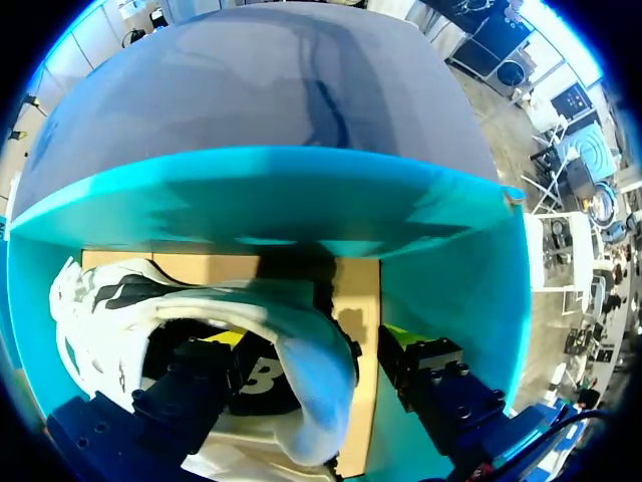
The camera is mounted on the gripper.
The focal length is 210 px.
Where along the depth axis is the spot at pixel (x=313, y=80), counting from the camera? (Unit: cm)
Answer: 21.1
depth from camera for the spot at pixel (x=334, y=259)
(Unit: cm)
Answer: 17.5
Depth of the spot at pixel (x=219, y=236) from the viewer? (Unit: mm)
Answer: 101
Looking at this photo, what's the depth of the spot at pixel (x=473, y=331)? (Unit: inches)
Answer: 2.7
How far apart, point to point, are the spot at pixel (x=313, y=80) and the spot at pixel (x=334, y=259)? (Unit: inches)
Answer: 8.9
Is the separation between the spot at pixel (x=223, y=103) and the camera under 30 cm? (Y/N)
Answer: Y
